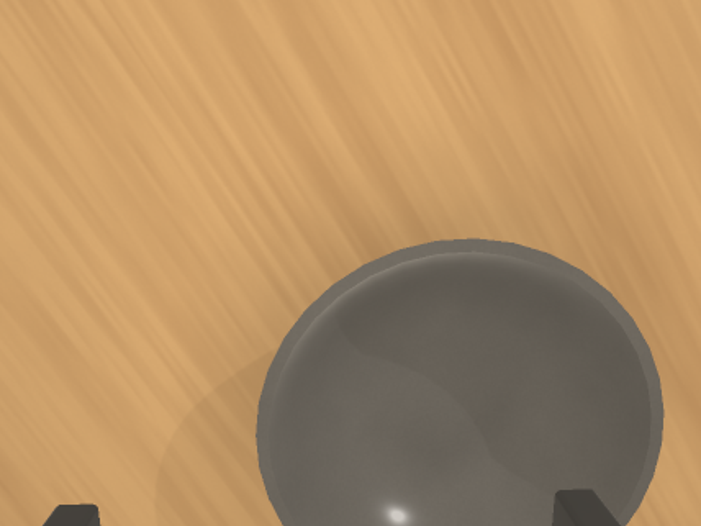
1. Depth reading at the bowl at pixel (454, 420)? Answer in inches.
Its depth is about 6.2 inches.
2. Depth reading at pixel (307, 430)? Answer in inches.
Its depth is about 5.8 inches.
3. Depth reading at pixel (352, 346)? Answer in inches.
Its depth is about 5.9 inches.
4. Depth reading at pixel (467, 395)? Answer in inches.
Its depth is about 6.1 inches.
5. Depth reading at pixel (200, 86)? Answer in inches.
Its depth is about 5.6 inches.
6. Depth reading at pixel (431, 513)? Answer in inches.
Its depth is about 6.1 inches.
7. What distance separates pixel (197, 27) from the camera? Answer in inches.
5.5 inches, roughly.
